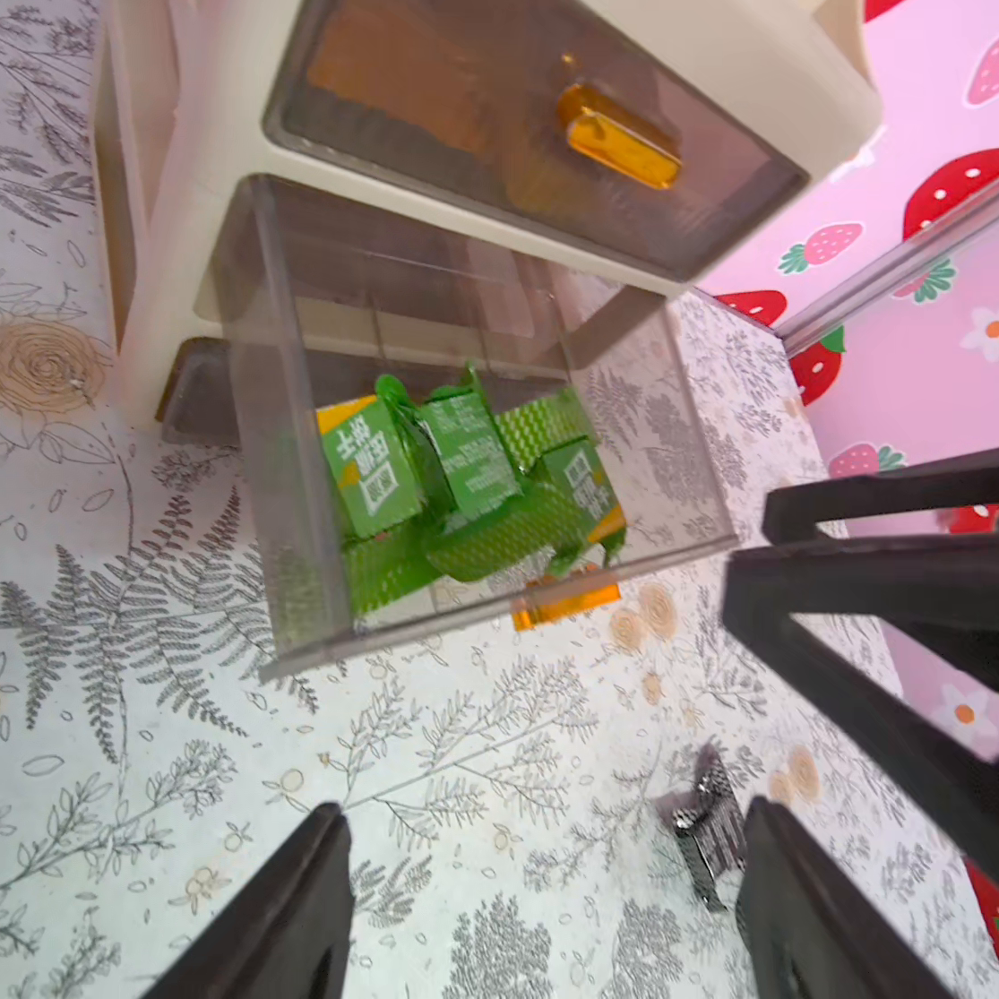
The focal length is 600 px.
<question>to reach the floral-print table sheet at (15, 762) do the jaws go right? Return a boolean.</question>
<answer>false</answer>
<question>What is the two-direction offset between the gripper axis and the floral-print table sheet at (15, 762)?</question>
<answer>17.8 cm left and 7.8 cm down</answer>
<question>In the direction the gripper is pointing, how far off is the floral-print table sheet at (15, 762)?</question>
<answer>7.5 cm</answer>
